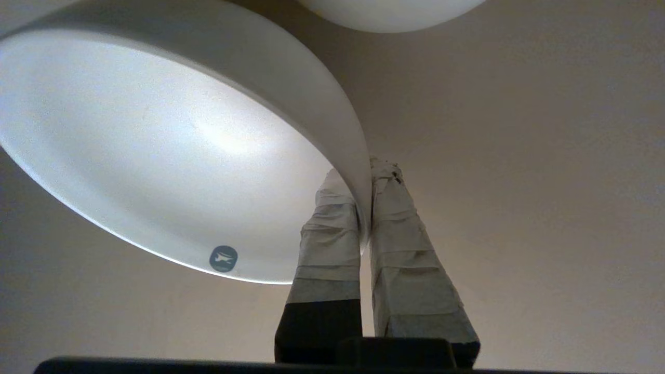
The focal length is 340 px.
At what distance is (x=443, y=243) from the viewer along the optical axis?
33.1 cm

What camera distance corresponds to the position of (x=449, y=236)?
322 millimetres

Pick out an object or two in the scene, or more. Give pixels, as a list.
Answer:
- dish (156,145)

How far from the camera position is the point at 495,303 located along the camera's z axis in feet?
0.943
